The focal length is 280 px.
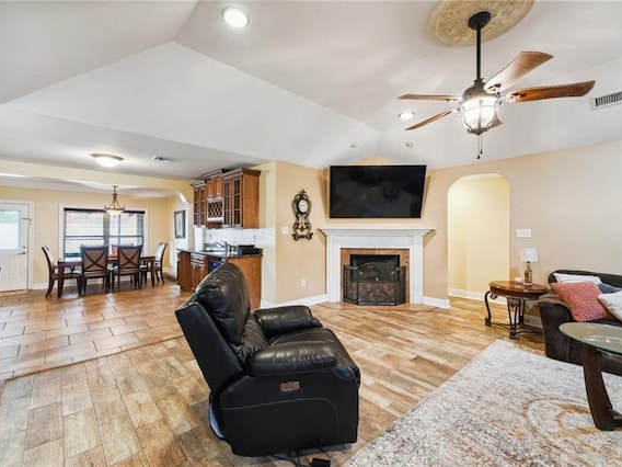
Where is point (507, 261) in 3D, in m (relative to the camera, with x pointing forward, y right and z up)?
(4.91, 3.53, -0.50)

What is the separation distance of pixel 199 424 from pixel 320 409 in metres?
0.93

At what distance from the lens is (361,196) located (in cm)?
499

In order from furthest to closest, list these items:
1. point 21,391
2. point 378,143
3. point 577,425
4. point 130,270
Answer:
1. point 130,270
2. point 378,143
3. point 21,391
4. point 577,425

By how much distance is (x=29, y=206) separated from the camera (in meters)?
6.35

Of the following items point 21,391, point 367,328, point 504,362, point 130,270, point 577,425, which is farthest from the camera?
point 130,270

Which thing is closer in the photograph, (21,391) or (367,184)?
(21,391)

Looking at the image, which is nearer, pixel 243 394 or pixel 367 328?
pixel 243 394

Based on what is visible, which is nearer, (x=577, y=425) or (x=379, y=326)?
(x=577, y=425)

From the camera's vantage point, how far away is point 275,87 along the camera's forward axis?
3013 millimetres

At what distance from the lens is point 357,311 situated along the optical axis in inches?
176

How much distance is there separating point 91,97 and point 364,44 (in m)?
2.57

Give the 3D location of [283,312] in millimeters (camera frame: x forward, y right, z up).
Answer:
(2393, -240, -688)

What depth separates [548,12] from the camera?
79.6 inches

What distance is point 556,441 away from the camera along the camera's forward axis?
1.73m

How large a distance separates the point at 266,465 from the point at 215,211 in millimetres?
4626

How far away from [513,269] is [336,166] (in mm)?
3167

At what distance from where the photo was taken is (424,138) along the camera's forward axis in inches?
166

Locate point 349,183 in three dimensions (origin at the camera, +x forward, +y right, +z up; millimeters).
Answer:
(4958, 706, 901)

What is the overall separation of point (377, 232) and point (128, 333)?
3996mm

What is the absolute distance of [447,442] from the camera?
172 cm

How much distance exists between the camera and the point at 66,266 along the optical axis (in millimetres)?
5560

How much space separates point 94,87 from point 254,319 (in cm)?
257
